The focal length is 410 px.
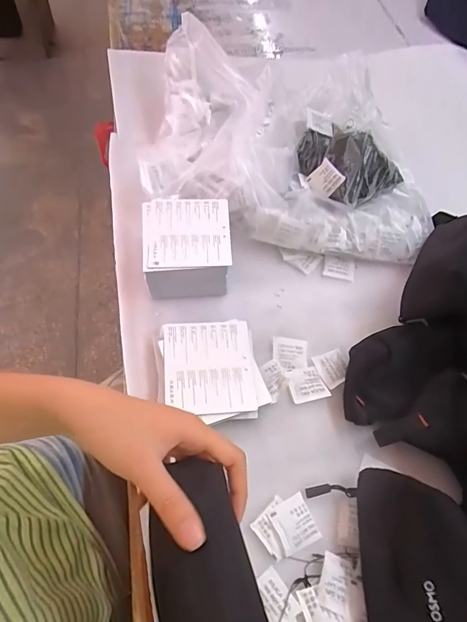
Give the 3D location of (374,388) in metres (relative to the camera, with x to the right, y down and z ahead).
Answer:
(0.143, 0.079, 0.418)

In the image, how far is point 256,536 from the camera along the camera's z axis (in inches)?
14.27

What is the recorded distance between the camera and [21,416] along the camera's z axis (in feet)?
0.922

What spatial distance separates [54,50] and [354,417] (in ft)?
8.338

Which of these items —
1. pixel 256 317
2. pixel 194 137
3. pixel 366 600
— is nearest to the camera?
pixel 366 600

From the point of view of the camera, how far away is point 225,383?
1.385ft

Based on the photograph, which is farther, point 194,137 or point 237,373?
point 194,137

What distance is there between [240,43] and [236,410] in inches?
29.33

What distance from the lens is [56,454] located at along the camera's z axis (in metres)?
0.448

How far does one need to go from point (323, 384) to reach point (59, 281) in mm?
1201

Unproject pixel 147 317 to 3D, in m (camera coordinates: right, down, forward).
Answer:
(-0.099, 0.007, 0.476)

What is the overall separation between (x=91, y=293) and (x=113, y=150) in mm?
873

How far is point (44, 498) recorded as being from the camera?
388 mm

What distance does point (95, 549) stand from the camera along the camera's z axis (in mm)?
391

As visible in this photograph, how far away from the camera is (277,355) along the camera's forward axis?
0.460m

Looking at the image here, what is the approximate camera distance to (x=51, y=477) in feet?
1.376

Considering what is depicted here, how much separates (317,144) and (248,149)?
115 millimetres

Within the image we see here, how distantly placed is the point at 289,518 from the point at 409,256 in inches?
13.85

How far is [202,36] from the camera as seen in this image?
0.622 m

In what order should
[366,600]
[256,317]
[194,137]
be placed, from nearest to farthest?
[366,600]
[256,317]
[194,137]

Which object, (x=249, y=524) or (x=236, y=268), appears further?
(x=236, y=268)

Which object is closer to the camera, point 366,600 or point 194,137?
point 366,600

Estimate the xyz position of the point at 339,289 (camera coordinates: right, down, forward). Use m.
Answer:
(0.133, -0.027, 0.518)
